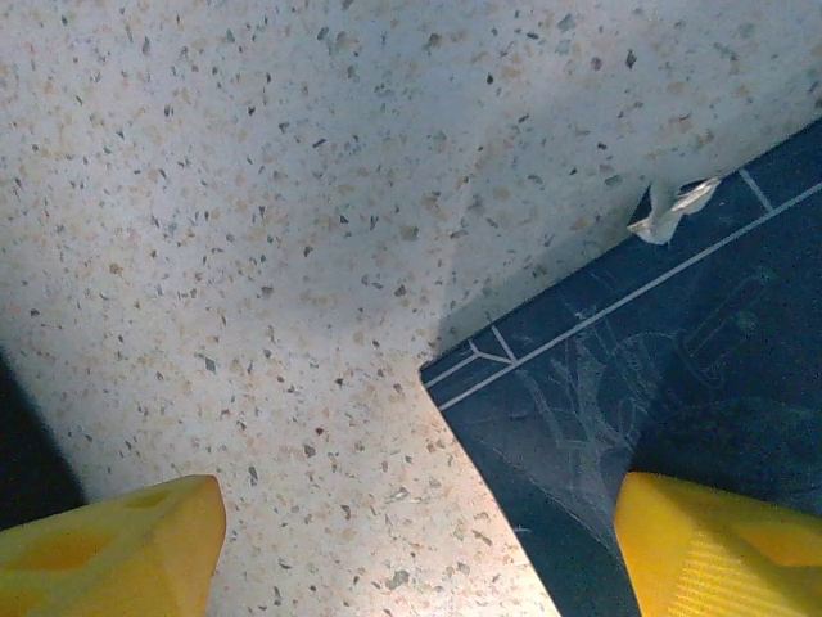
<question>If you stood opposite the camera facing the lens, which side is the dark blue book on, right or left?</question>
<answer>left</answer>
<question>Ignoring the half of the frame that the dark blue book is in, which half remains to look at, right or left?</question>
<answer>left</answer>
